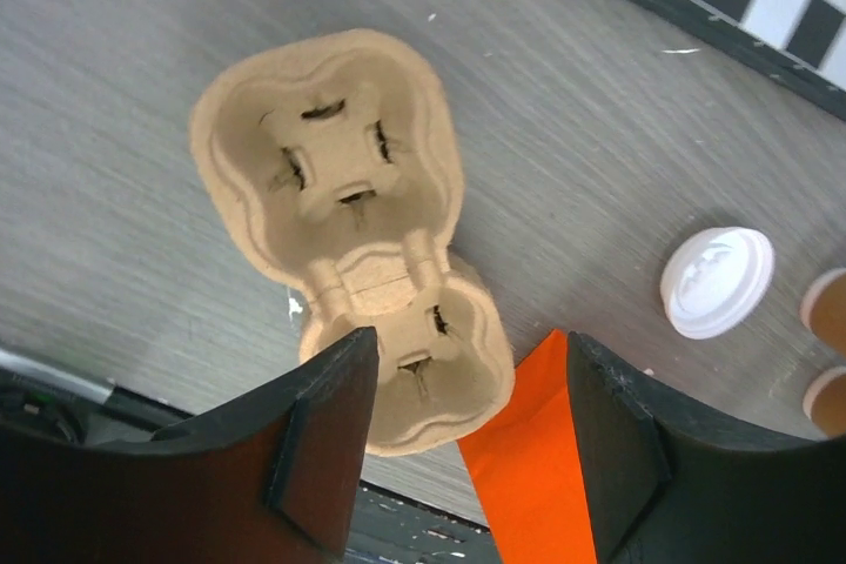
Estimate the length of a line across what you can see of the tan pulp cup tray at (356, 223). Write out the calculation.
Actual size ≈ 21.1 cm
Opposite edges: (289, 43), (434, 447)
Size in pixels = √((434 − 289)² + (447 − 43)²) = 429 px
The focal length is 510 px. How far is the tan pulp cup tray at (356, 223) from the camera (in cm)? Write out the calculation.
Distance from the camera = focal length × actual size ÷ size in pixels = 510 × 21.1 ÷ 429 = 25.1 cm
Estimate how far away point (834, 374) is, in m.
0.470
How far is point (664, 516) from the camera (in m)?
0.068
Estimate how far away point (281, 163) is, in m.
0.245
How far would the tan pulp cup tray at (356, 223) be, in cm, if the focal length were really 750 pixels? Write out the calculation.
Distance from the camera = focal length × actual size ÷ size in pixels = 750 × 21.1 ÷ 429 = 36.9 cm
